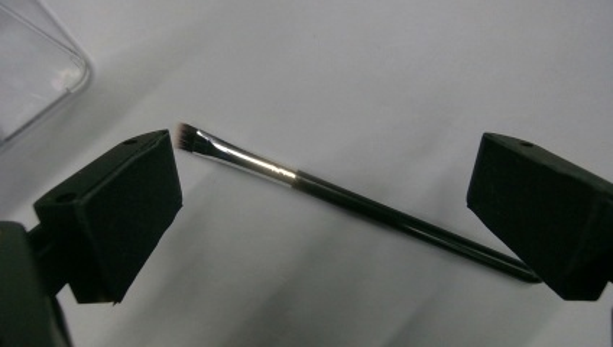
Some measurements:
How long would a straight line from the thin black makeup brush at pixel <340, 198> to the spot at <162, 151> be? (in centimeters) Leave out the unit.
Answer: 6.6
